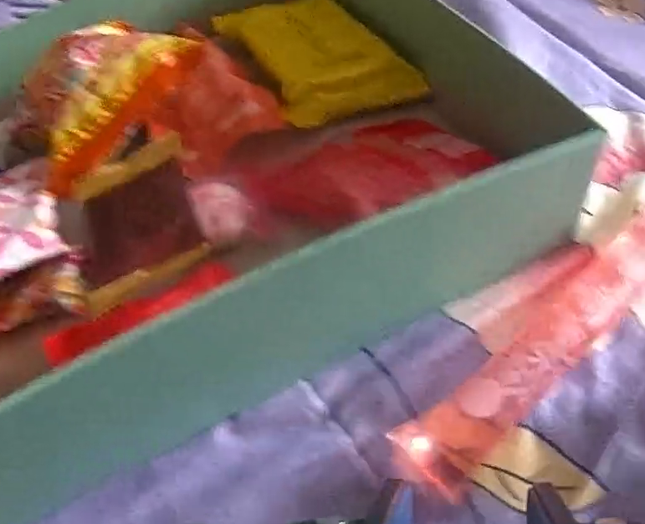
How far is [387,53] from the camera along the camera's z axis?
291mm

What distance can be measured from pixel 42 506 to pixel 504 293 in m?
0.177

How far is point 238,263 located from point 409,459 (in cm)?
10.1

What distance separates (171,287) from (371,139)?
102 mm

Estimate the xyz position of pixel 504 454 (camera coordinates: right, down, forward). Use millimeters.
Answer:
(55, 59, 180)

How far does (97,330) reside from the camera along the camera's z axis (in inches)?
8.07

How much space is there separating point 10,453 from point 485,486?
0.141m

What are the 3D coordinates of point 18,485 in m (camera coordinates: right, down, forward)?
(-0.096, 0.062, 0.165)

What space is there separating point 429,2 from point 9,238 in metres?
0.202

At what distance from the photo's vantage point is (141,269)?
21.6 cm

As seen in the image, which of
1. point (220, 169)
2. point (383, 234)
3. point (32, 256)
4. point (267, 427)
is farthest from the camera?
point (220, 169)

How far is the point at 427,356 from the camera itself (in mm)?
205

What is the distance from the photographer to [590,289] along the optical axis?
0.209m

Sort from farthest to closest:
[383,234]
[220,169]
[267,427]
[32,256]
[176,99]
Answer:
[176,99]
[220,169]
[32,256]
[267,427]
[383,234]

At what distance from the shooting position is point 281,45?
0.992ft

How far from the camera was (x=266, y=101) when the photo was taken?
0.906 ft

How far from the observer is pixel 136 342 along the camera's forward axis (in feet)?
0.510

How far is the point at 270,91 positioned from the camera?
0.950 feet

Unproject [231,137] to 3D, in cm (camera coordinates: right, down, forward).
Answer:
(-4.1, -5.4, 26.7)

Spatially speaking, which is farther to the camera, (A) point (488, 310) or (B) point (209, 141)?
(B) point (209, 141)

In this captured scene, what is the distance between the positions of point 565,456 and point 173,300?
14.0cm

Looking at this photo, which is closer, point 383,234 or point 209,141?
point 383,234

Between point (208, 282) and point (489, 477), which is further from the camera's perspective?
point (208, 282)
